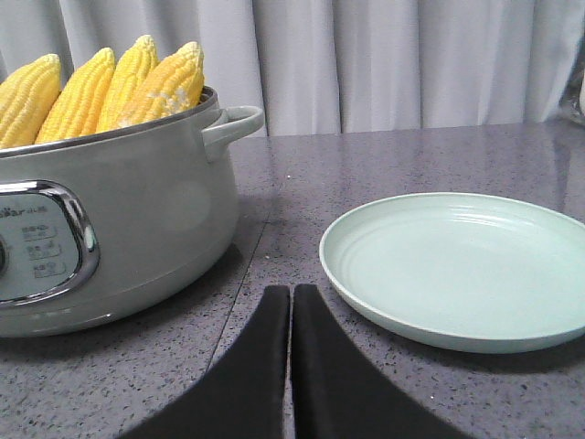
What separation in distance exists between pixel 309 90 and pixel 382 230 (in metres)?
0.41

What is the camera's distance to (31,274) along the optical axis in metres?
0.26

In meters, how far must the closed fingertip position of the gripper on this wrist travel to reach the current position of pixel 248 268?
0.26

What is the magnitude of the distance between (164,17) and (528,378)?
2.255 feet

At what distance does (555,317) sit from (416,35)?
51.4 cm

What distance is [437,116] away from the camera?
2.407ft

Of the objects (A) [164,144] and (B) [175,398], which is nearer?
(B) [175,398]

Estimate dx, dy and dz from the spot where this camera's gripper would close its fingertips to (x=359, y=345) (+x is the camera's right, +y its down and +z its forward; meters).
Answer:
(0.041, 0.055, 0.158)

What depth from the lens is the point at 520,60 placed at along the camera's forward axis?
0.68 m

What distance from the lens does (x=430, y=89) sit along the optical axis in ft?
2.36

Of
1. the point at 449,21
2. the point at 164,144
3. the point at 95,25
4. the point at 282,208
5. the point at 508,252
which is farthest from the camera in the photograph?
the point at 95,25

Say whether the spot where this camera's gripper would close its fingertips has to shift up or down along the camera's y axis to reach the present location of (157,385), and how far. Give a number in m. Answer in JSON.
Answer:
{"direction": "down", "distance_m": 0.074}

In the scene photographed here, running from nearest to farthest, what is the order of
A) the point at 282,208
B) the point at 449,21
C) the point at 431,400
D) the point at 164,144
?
1. the point at 431,400
2. the point at 164,144
3. the point at 282,208
4. the point at 449,21

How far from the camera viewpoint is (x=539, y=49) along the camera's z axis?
26.46 inches

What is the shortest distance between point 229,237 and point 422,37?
494 mm

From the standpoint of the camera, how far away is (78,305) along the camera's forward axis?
27.6 cm

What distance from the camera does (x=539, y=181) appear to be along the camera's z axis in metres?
0.49

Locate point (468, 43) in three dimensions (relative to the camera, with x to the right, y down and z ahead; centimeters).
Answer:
(26.4, -24.4, 68.5)

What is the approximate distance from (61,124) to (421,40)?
52.7 cm

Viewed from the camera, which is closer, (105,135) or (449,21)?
(105,135)

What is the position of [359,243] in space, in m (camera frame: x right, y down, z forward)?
(0.056, 0.031, 0.373)

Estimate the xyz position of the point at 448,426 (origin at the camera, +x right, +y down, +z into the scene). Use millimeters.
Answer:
(21, 30, 62)

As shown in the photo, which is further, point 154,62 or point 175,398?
point 154,62

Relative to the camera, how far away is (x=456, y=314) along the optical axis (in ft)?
0.95

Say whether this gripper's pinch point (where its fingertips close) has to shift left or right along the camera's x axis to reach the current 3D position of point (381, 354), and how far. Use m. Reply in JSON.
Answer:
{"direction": "right", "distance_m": 0.053}

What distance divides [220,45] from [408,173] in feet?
1.20

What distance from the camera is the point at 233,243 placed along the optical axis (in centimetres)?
41.9
